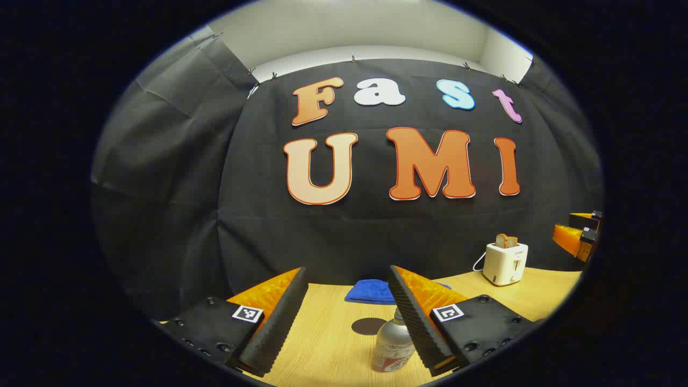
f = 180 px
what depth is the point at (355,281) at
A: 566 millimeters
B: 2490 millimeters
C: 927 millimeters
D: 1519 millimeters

A

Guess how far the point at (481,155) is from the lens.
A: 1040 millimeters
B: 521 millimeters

B

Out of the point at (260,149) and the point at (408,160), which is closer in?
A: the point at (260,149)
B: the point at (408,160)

B

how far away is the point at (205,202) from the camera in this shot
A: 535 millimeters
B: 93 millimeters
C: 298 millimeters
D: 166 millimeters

A

